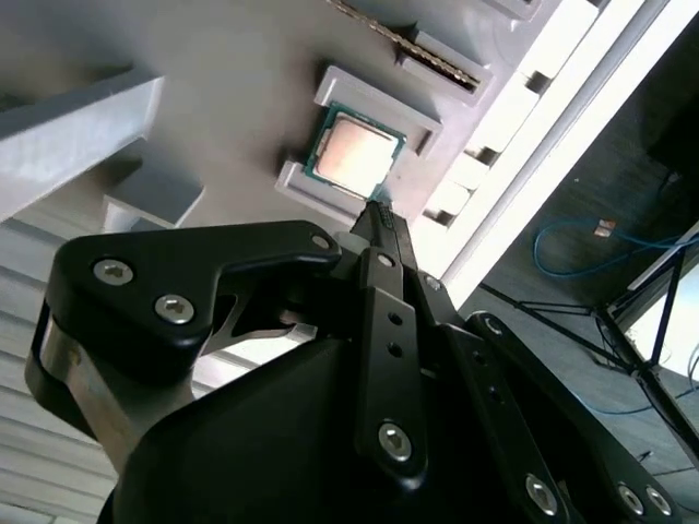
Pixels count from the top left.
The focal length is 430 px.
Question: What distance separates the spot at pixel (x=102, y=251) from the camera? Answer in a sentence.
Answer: The spot at pixel (x=102, y=251) is at a depth of 7.9 cm.

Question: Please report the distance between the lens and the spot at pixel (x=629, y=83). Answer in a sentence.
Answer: From the viewpoint of this photo, the spot at pixel (x=629, y=83) is 19.9 cm away.

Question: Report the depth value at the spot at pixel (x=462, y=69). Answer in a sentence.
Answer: Measured from the camera, the spot at pixel (x=462, y=69) is 17.4 cm away.

